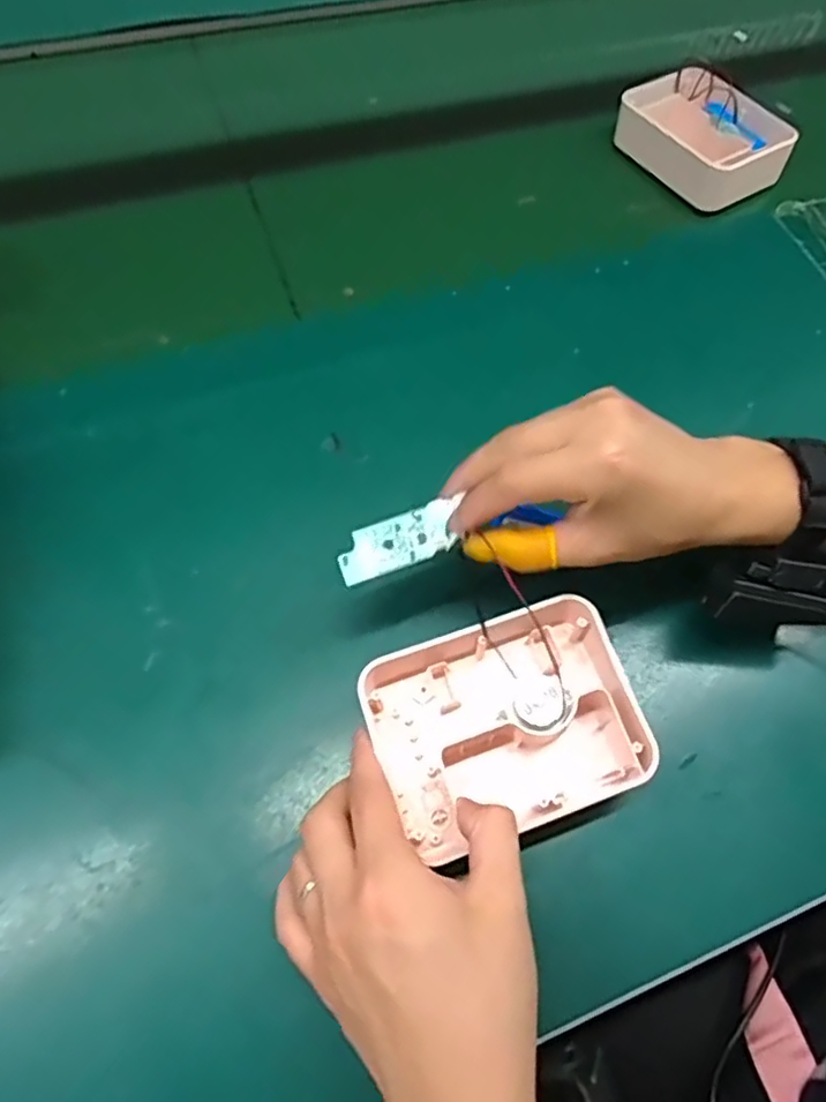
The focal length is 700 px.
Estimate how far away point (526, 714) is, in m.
0.335
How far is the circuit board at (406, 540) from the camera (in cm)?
33.5
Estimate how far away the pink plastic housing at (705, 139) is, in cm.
60.2
